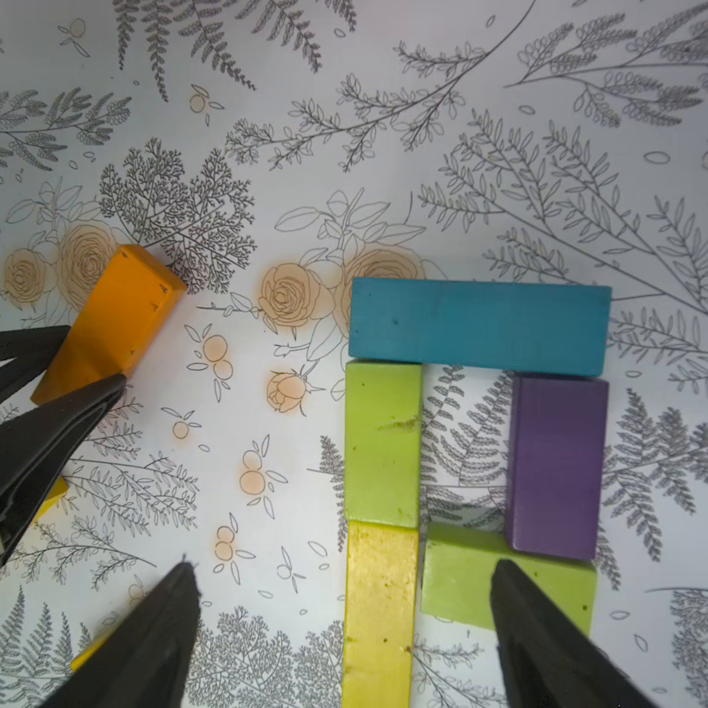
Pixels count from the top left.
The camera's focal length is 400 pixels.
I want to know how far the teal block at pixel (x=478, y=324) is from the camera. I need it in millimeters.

143 millimeters.

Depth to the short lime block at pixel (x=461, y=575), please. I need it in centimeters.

15.1 centimeters.

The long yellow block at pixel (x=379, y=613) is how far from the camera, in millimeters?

161 millimeters.

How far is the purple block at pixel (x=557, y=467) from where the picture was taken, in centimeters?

14.1 centimeters.

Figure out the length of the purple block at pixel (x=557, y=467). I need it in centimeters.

6.1 centimeters.

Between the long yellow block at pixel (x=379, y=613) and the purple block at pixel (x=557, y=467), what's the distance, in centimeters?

8.8 centimeters.

